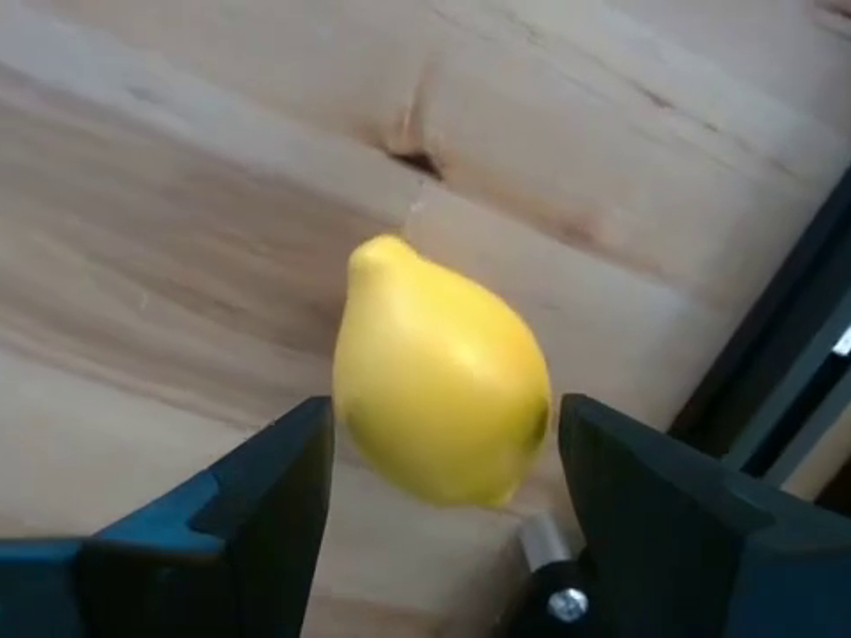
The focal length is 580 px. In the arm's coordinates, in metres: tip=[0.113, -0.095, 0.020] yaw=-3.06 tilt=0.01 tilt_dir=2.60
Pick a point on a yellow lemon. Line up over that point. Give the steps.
Yellow lemon: at (442, 374)
Where the gripper would land: (448, 419)
Gap right in the picture ≈ -0.002 m
Gap up in the picture ≈ 0.009 m
Picture right, in the arm's axes = (cos(yaw), sin(yaw)) = (cos(-3.06), sin(-3.06)) = (-0.997, -0.082)
Picture up, in the arm's axes = (-sin(yaw), cos(yaw)) = (0.082, -0.997)
Move = gap right × picture right + gap up × picture up = -0.002 × (-0.997, -0.082) + 0.009 × (0.082, -0.997) = (0.003, -0.009) m
Goal = tip + move = (0.113, -0.095) + (0.003, -0.009) = (0.116, -0.104) m
Length of the move = √(0.003² + (-0.009)²) = 0.009 m
Lined up before the move (within 0.02 m)? 0.009 < 0.02, so yes
